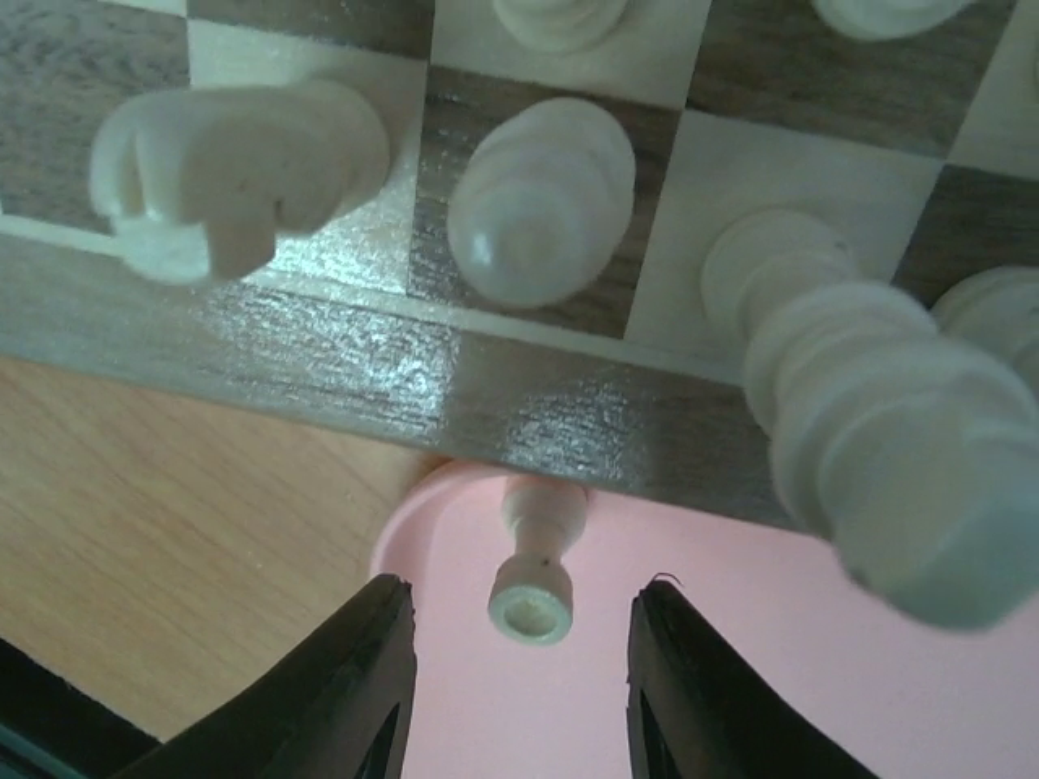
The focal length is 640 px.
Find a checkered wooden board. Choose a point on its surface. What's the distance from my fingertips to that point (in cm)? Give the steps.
Where the fingertips would meet: pixel (527, 613), depth ≈ 9.5 cm
Checkered wooden board: pixel (752, 109), depth ≈ 7.3 cm
Ahead = object depth − fingertip depth = 7.3 − 9.5 = -2.2 cm
Right of the fingertips ≈ 2.6 cm
Down from the fingertips ≈ -6.6 cm
Distance = √(ahead² + right² + down²) = √((-2.2)² + 2.6² + (-6.6)²) = 7.4 cm
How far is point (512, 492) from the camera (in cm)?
12.0
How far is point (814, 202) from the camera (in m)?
0.08
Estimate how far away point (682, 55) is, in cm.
7.1
